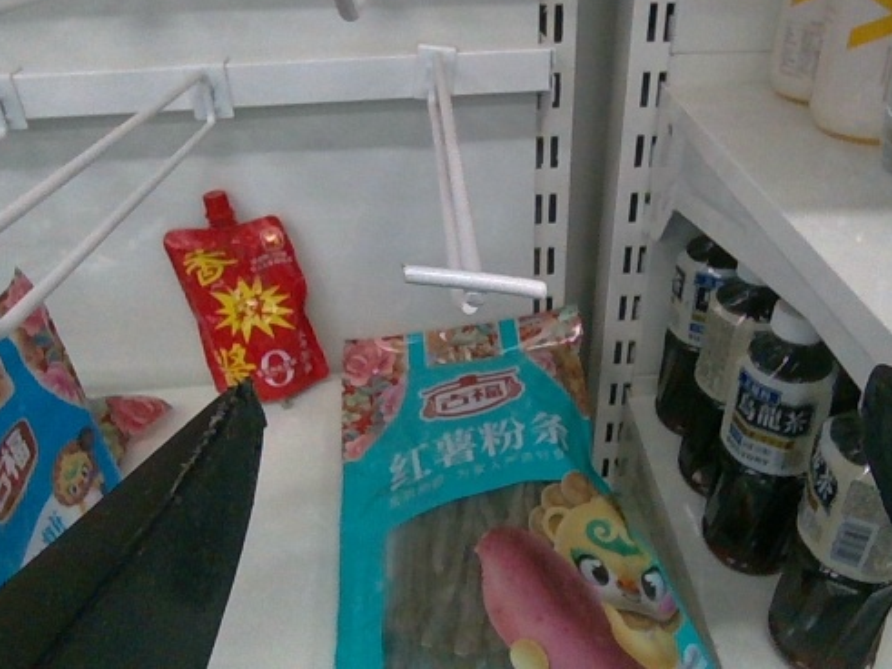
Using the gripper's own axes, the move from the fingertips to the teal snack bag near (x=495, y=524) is 7 millimeters left, 291 millimeters down and 219 millimeters forward.
